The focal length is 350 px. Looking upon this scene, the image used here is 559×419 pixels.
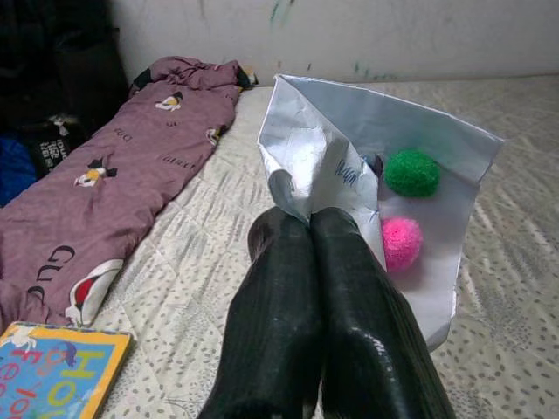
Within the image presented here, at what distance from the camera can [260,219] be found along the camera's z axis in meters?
0.099

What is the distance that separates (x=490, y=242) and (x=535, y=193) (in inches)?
8.10

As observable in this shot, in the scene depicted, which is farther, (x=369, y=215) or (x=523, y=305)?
(x=523, y=305)

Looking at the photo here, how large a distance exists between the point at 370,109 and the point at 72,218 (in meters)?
0.766

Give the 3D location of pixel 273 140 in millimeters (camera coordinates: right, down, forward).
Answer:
(-1, -19, 103)

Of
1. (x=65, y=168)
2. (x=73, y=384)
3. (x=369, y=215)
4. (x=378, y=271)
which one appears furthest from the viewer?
(x=65, y=168)

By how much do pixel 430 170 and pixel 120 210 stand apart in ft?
2.351

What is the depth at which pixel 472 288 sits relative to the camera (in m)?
0.528

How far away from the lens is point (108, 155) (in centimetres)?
96.9

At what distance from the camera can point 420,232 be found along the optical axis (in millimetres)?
136

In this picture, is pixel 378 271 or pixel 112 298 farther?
pixel 112 298

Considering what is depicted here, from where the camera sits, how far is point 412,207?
13.6cm

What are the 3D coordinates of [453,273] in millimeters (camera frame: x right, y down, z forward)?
(69, 26, 138)

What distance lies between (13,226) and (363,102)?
2.833ft

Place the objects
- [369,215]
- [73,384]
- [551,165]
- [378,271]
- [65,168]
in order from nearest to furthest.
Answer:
[378,271] → [369,215] → [73,384] → [551,165] → [65,168]

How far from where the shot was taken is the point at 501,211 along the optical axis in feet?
2.193

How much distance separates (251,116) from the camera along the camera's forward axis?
116.7 centimetres

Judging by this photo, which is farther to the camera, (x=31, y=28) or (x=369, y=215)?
(x=31, y=28)

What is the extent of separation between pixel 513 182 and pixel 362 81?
782mm

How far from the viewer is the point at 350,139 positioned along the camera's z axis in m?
0.130

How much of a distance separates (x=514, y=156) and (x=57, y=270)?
3.220 ft

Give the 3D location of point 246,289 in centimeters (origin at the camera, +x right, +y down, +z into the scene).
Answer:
(-0.6, 1.6, 6.7)

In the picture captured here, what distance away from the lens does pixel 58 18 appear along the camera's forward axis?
42.35 inches
